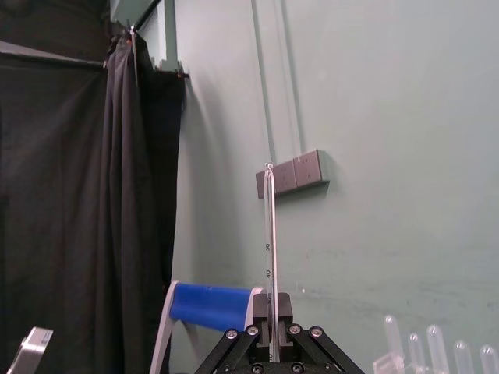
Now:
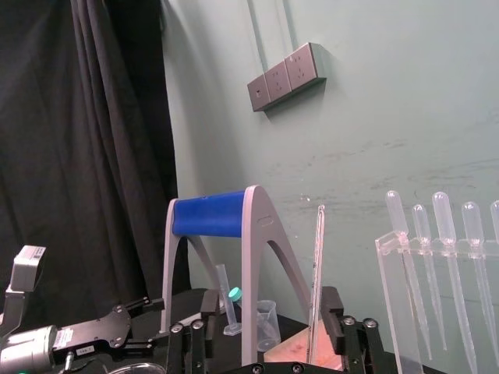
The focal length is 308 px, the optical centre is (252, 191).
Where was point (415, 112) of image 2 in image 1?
[408, 226]
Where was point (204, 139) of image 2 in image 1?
[206, 214]
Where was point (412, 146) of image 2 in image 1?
[406, 257]
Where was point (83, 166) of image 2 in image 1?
[85, 227]
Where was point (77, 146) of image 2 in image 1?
[84, 206]
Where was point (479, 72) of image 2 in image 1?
[464, 202]
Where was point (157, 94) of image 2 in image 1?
[168, 167]
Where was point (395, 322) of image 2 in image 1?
out of view
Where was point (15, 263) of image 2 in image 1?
[24, 347]
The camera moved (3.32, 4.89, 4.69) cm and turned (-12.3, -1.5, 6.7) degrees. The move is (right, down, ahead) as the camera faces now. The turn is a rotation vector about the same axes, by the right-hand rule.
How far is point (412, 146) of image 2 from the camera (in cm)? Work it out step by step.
Match in image 1: (406, 257)
Lens distortion: small
With the camera's turn undone = (406, 257) rotated by (12.3, 1.5, -6.7) degrees = (416, 172)
Shift in y = 172 - 146 = 26 px
Pixels from centre = 172 - 191 = -19 px
Depth = (focal length * move down - pixels from centre * move ahead) / shift = (308 * 4.89 - (-19) * 4.69) / 26 = (1506.12 - (-89.11)) / 26 = 1595.23 / 26 = 61.4 cm
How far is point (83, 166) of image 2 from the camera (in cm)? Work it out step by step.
Match in image 1: (85, 227)
Lens distortion: small
With the camera's turn undone = (85, 227) rotated by (12.3, 1.5, -6.7) degrees = (98, 179)
Shift in x = 98 - 83 = 15 px
Pixels from centre = 98 - 252 = -154 px
Depth = (focal length * move right - pixels from centre * move ahead) / shift = (308 * 3.32 - (-154) * 4.69) / 15 = (1022.56 - (-722.26)) / 15 = 1744.82 / 15 = 116.3 cm
